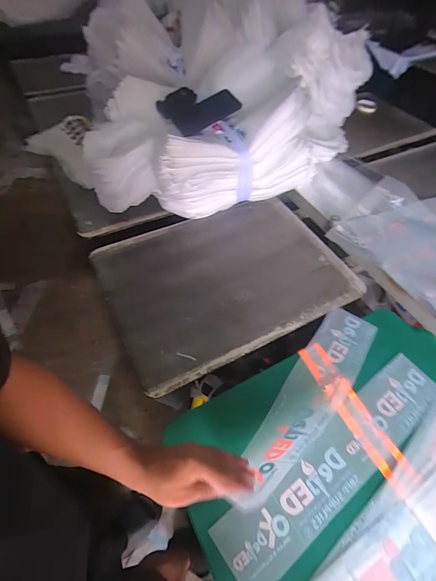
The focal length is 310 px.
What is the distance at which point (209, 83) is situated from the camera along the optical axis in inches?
30.39

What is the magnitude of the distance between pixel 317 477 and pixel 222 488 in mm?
187

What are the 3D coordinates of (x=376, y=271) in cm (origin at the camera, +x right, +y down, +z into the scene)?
(39.7, -4.8, 76.5)

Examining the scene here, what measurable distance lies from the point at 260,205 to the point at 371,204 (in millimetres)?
314

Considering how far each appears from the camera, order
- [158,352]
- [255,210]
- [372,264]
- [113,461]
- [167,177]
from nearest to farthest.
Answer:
[113,461] < [158,352] < [167,177] < [372,264] < [255,210]

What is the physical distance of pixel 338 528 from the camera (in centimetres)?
45.2

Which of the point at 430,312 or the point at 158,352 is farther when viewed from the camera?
the point at 430,312

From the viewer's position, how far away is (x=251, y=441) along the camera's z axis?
50.9cm

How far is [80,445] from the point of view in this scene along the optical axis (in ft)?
1.203

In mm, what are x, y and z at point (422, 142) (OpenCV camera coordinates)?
(818, -592, 1219)

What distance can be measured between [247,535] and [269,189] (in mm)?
777

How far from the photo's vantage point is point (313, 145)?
2.747ft

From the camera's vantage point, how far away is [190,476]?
0.392 meters

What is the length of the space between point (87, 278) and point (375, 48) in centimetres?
237.3

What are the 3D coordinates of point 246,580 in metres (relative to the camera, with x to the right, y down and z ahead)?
(0.038, 0.391, 0.411)

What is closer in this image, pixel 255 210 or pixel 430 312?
pixel 430 312

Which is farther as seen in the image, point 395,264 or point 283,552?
point 395,264

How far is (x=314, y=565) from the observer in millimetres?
423

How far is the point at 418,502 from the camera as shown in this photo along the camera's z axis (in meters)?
0.471

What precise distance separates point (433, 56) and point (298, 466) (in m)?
2.730

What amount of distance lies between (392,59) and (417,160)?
4.647ft

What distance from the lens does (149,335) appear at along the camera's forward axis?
627 mm

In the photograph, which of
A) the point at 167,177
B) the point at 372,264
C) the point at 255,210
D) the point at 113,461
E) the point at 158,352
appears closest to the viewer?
the point at 113,461
